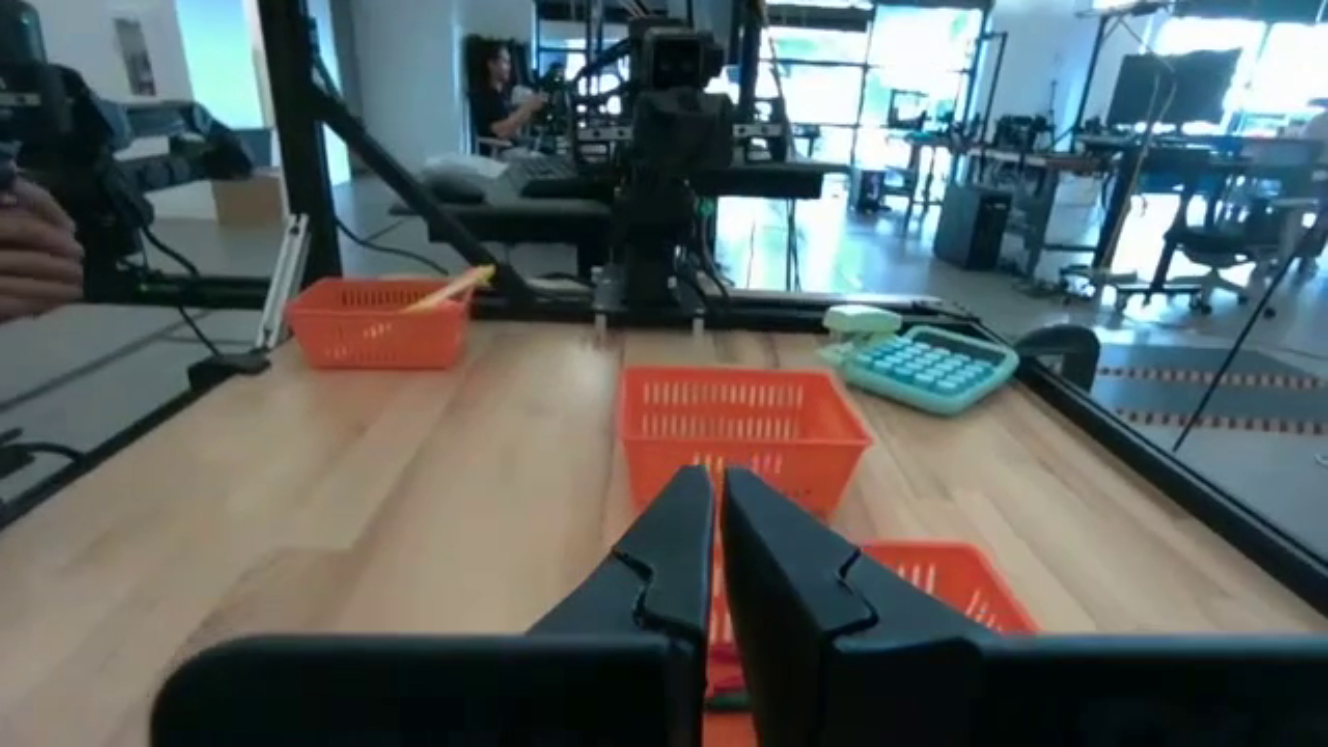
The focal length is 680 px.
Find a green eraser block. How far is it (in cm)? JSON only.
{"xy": [851, 318], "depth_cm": 66.0}
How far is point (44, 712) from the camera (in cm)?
26.5
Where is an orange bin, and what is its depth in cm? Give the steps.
Pixel: (357, 330)
Endpoints: (291, 323), (467, 323)
Apparent size = 467 − 291 = 176 px
Actual size ≈ 14.8 cm
Distance = focal length × actual size ÷ apparent size = 680 × 14.8 ÷ 176 = 57.2 cm
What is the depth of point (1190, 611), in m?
0.358
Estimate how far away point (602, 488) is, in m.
0.437
